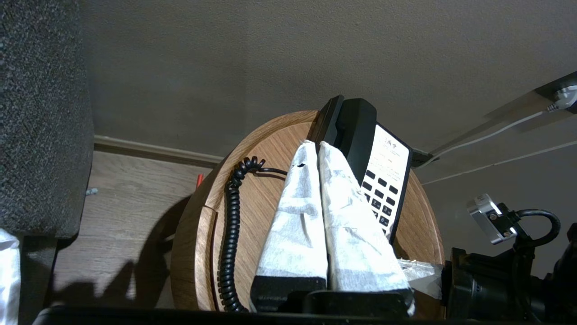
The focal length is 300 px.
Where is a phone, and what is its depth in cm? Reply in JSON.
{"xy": [347, 127], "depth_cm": 36.1}
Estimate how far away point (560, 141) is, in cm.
80.5
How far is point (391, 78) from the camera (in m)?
0.524
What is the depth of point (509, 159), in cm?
92.5
